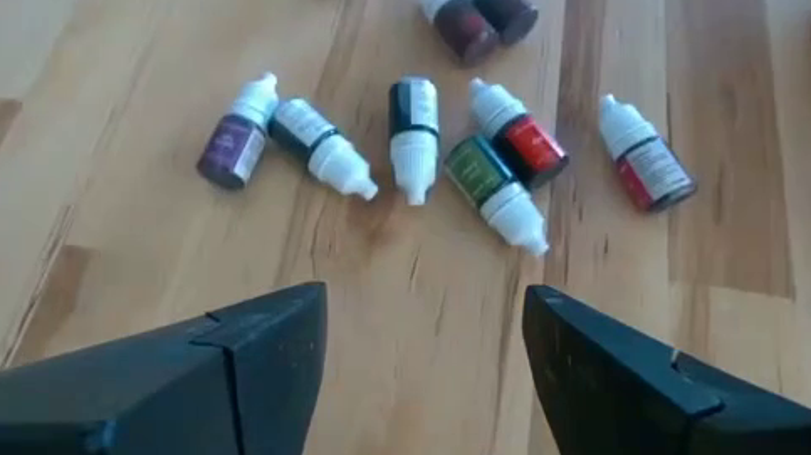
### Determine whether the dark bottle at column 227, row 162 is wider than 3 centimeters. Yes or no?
no

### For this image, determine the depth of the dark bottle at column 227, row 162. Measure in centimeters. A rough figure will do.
20

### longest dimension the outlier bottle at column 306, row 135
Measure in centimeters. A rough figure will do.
5

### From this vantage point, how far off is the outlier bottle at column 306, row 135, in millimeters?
199

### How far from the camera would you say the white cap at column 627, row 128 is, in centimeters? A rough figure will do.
20

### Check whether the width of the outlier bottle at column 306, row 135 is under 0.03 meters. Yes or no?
yes

